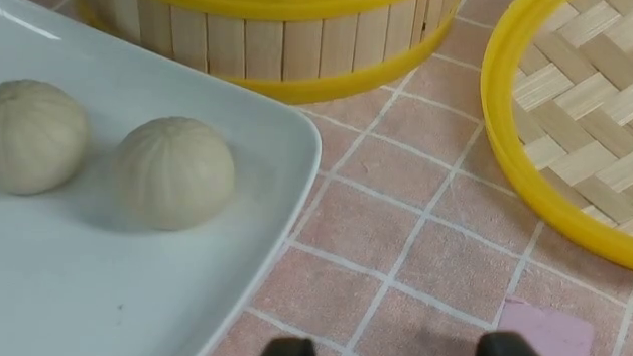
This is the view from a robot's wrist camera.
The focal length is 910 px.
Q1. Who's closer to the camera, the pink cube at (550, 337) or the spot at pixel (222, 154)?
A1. pink cube at (550, 337)

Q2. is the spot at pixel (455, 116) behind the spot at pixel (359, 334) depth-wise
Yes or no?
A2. yes

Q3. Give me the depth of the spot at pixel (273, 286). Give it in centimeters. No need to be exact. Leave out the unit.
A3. 39

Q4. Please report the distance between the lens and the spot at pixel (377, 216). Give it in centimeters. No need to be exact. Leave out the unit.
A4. 42

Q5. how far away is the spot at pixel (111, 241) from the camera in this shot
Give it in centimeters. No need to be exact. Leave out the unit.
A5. 40

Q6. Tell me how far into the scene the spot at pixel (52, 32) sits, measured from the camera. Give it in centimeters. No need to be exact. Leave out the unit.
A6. 47

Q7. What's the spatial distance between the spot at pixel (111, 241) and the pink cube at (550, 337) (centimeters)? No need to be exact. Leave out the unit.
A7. 19

